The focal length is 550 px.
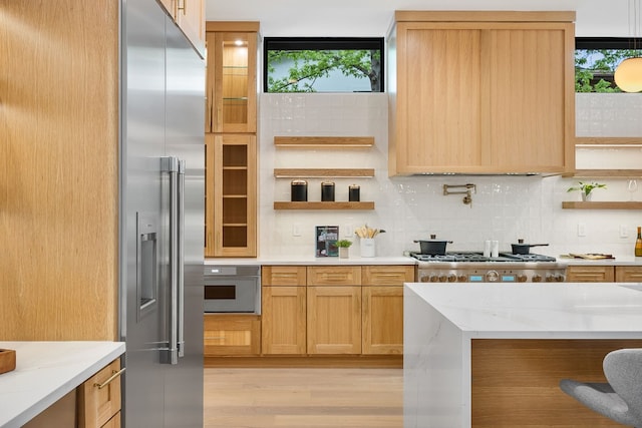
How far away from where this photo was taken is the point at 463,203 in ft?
16.5

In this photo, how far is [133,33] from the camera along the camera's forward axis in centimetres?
177

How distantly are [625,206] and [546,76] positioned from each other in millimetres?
1436

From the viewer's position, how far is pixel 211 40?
4645 millimetres

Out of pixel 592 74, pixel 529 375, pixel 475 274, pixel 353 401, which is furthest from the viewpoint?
pixel 592 74

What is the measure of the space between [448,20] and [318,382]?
3046 millimetres

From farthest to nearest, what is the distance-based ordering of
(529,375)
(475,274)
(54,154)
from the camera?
(475,274) → (529,375) → (54,154)

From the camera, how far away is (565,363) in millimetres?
1996

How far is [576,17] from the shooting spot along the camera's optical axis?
4.55 metres

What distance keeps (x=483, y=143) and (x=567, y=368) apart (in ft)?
9.16

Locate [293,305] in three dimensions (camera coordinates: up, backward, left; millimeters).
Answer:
(-734, -4434, 222)

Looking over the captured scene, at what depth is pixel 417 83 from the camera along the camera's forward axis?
178 inches

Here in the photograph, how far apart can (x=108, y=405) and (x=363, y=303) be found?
9.91 feet

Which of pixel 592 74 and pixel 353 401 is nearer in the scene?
pixel 353 401

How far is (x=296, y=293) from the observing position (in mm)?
4434

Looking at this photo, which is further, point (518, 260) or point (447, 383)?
point (518, 260)

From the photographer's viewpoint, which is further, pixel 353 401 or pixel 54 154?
pixel 353 401

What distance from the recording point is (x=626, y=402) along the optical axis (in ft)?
4.86

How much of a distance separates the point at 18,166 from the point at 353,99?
368 centimetres

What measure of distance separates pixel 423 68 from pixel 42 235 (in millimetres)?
3532

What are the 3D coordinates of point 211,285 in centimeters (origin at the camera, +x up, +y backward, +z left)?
(-57, -442, 88)

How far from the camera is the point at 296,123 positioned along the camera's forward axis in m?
5.03

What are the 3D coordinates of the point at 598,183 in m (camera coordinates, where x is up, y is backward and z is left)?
(0.27, -5.03, -2.53)
